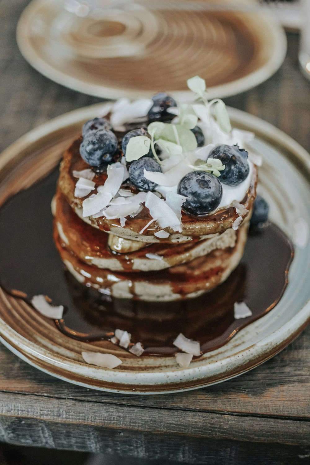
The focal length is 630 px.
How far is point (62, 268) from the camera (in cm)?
28.7
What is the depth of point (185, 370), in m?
0.241
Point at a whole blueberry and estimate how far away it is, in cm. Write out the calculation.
Location: (200, 192)
Opposite edges: (192, 171), (207, 213)
Size in pixels = sqrt((207 - 192)**2 + (213 - 171)**2) = 45 px
Real size ~ 1.8 cm
Depth = focal length * real size / size in pixels = 630 * 1.8 / 45 = 25.2 cm
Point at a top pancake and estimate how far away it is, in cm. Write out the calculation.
Location: (143, 216)
Opposite edges: (58, 184), (231, 226)
Size in pixels = sqrt((231 - 58)**2 + (226 - 184)**2) = 178 px
Real size ~ 7.4 cm
Depth = focal length * real size / size in pixels = 630 * 7.4 / 178 = 26.2 cm
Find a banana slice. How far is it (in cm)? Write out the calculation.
Location: (123, 244)
Opposite edges: (108, 241), (144, 246)
Size in pixels = sqrt((144 - 108)**2 + (246 - 241)**2) = 36 px
Real size ~ 1.6 cm
Depth = focal length * real size / size in pixels = 630 * 1.6 / 36 = 28.0 cm
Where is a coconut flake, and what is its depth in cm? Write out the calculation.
Location: (105, 190)
Opposite edges: (86, 216), (123, 165)
Size in pixels = sqrt((123 - 86)**2 + (216 - 165)**2) = 63 px
Real size ~ 2.6 cm
Depth = focal length * real size / size in pixels = 630 * 2.6 / 63 = 26.0 cm
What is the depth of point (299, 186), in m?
0.315
